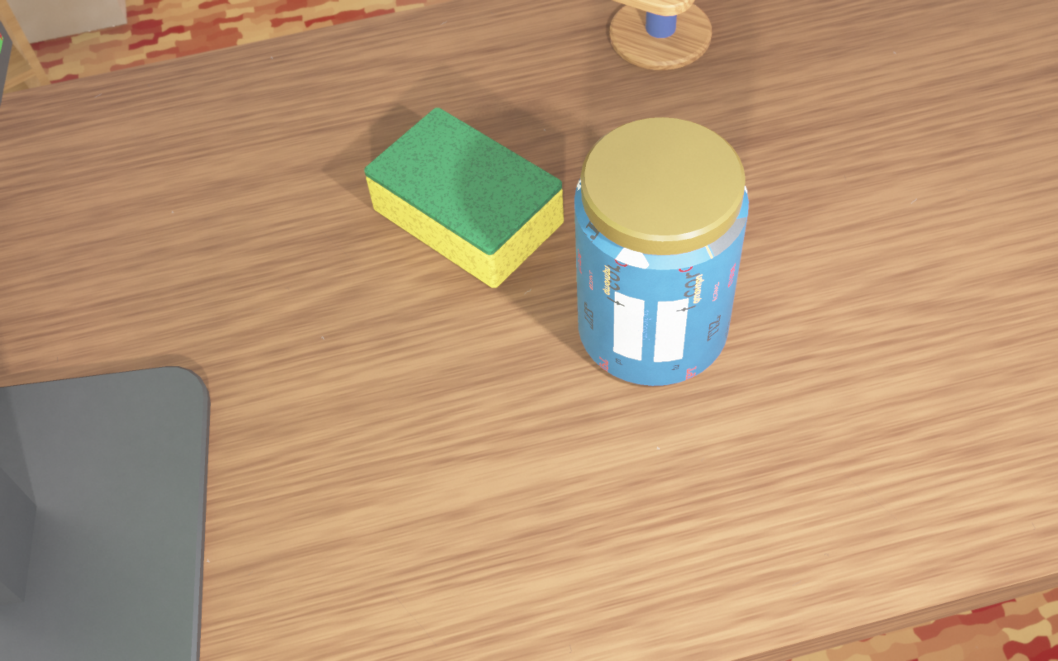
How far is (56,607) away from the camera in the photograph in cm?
60.1

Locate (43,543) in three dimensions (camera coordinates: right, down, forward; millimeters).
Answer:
(-259, 114, 622)

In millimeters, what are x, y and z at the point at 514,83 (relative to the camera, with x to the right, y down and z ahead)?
(-10, -171, 810)

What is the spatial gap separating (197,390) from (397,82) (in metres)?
0.273

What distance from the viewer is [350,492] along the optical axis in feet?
2.102

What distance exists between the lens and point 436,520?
2.062 feet

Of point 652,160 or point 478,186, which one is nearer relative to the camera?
point 652,160

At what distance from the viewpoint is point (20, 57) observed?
6.099 ft

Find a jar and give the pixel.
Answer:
(658,249)

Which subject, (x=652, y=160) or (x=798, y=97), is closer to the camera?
(x=652, y=160)

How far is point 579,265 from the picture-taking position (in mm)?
622

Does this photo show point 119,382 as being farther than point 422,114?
No

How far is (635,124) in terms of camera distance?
599 millimetres

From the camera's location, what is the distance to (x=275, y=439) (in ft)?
2.170

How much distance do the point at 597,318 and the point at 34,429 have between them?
1.067 ft

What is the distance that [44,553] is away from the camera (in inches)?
24.35

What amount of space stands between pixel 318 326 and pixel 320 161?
0.134 m

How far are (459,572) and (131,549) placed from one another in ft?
0.571
